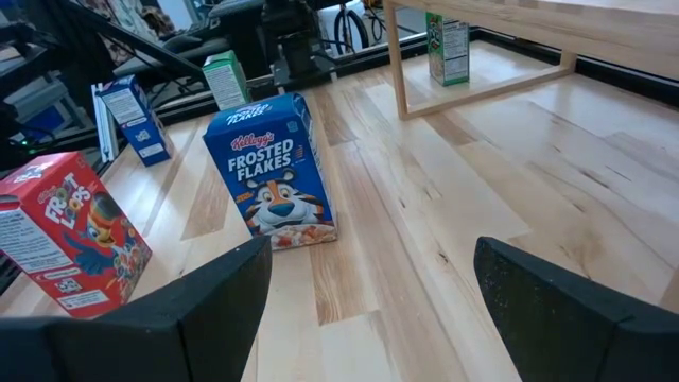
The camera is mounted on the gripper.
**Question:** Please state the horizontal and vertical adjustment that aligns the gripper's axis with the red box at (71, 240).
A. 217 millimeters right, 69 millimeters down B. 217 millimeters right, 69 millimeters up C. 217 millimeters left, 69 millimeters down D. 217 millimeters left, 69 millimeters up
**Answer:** C

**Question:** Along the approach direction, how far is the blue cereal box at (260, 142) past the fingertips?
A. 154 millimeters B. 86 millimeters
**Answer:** A

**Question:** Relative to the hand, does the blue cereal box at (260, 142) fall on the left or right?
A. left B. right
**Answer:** A

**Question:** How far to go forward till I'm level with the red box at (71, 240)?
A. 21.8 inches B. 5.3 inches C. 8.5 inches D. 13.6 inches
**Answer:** B

